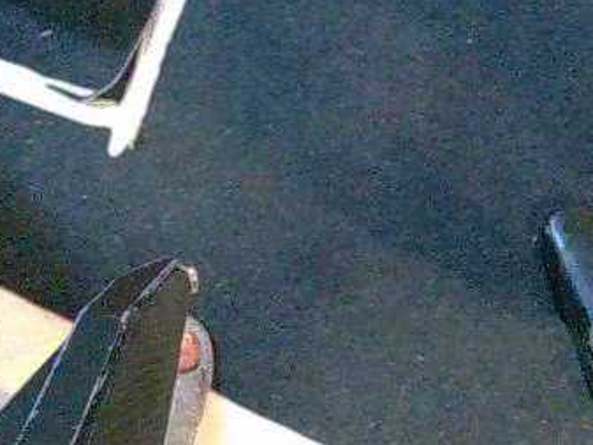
what depth is pixel (x=108, y=266) at
Use centimeters. Answer in a sentence.
It's 69.4 centimeters away.

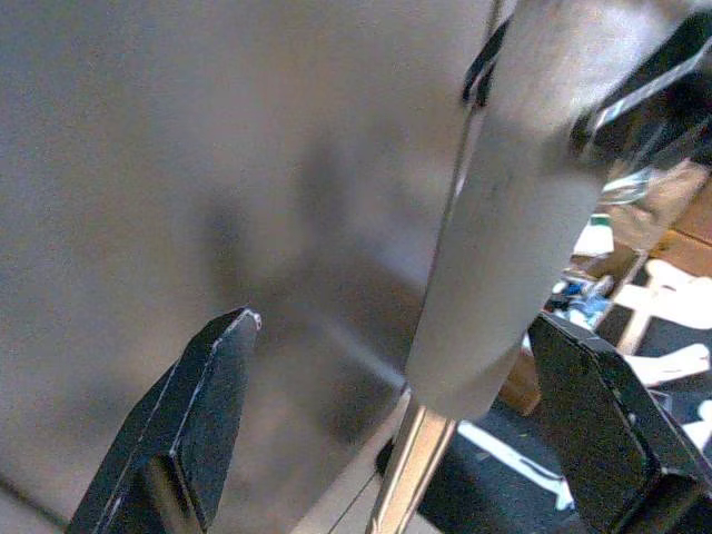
what depth is pixel (x=500, y=453) at
Use centimeters. Answer in a sentence.
It's 82.4 centimeters away.

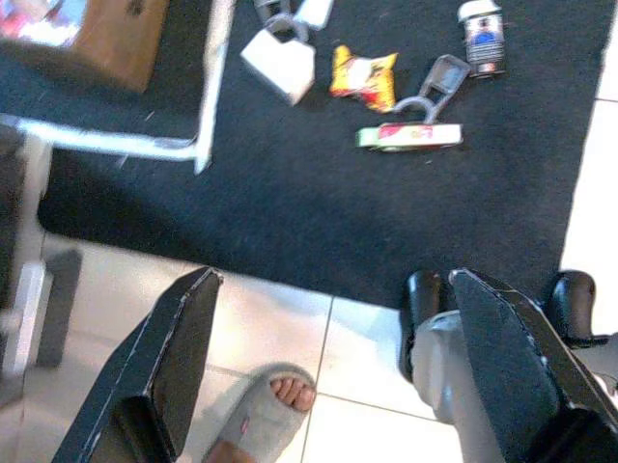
what depth is pixel (x=499, y=428) at
Use centimeters. Answer in a sentence.
It's 8.2 centimeters away.

